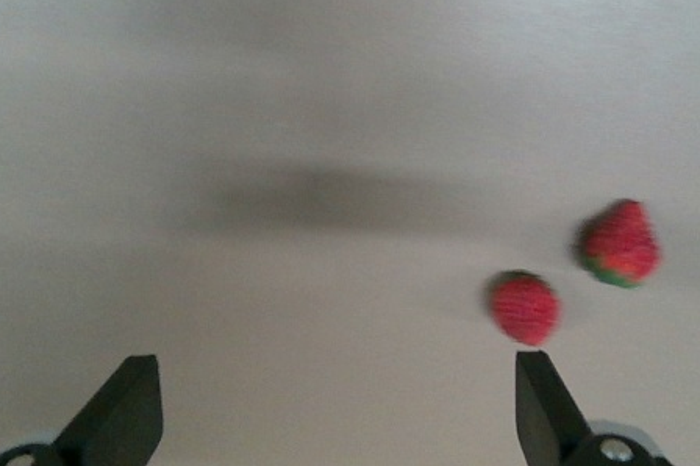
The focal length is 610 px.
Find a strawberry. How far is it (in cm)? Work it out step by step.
Location: (619, 249)
Opposite edges: (600, 217), (646, 276)
Span in pixels = √((646 − 600)² + (276 − 217)²) = 75 px
Physical span ≈ 3.2 cm
Depth = focal length × physical span / span in pixels = 610 × 3.2 / 75 = 26.0 cm
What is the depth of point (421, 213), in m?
0.29
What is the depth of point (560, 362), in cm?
30.5
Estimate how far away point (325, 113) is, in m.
0.28
